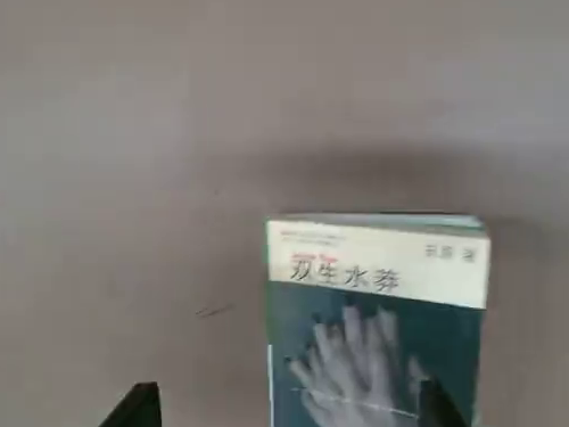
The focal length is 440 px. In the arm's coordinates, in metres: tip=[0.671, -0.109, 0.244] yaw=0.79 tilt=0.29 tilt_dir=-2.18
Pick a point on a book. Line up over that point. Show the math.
Book: at (376, 295)
Spot straight below the gripper: (377, 263)
Gap right in the picture ≈ 0.000 m
Gap up in the picture ≈ -0.025 m
Picture right, in the arm's axes = (cos(yaw), sin(yaw)) = (cos(0.79), sin(0.79)) = (0.704, 0.710)
Picture up, in the arm's axes = (-sin(yaw), cos(yaw)) = (-0.710, 0.704)
Move = gap right × picture right + gap up × picture up = 0.000 × (0.704, 0.710) + (-0.025) × (-0.710, 0.704) = (0.018, -0.018) m
Target = tip + move = (0.671, -0.109) + (0.018, -0.018) = (0.689, -0.127) m
Length of the move = √(0.018² + (-0.018)²) = 0.025 m
Already lined up (within 0.02 m)? 0.025 ≥ 0.02, so no
